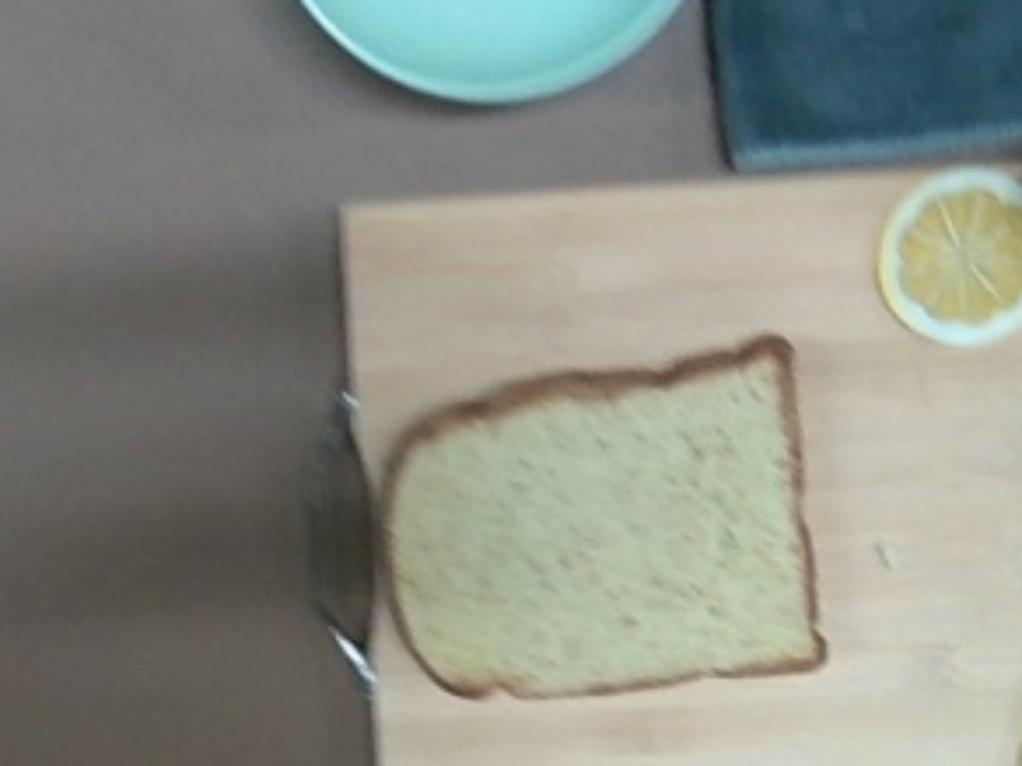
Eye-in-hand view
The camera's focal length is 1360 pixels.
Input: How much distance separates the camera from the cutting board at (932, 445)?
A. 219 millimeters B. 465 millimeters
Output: B
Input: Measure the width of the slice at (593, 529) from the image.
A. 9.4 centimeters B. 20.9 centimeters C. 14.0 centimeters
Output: C
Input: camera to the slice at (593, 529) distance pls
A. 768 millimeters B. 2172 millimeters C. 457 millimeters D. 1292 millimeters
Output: C
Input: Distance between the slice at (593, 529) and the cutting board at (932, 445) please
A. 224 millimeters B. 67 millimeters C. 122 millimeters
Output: C
